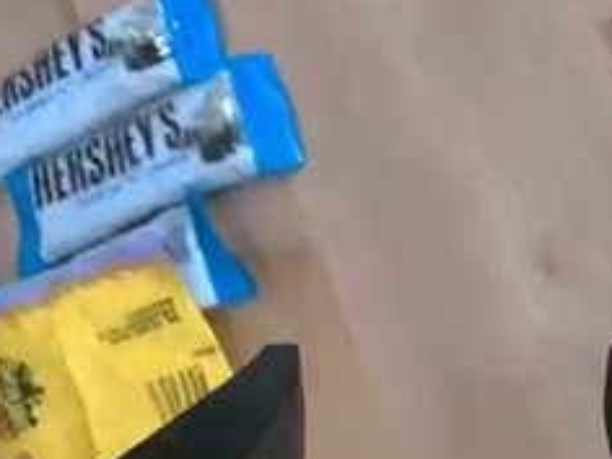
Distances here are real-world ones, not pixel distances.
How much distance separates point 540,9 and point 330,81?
0.057m

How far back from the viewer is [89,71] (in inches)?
9.60

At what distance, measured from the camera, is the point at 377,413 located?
0.210m

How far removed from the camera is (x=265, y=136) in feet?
0.732

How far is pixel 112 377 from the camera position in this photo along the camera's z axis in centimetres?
22.9

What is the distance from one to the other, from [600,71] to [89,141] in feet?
0.457

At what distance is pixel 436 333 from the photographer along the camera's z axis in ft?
0.672

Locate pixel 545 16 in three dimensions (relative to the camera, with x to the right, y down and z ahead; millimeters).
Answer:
(58, -52, 201)

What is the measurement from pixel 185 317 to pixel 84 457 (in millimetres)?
49

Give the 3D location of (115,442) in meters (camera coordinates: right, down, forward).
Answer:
(-0.049, 0.056, 0.228)

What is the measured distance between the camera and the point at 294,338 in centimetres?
22.2

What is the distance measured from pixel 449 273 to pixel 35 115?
12.9cm

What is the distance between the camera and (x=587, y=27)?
7.73 inches

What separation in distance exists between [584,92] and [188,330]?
0.116 metres

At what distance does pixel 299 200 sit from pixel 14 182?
0.090m

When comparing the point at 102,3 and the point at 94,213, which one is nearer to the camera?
the point at 94,213

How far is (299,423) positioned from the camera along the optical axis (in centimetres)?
9.5

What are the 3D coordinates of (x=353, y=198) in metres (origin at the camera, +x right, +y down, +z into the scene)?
(0.013, -0.008, 0.219)

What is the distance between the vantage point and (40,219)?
0.818ft
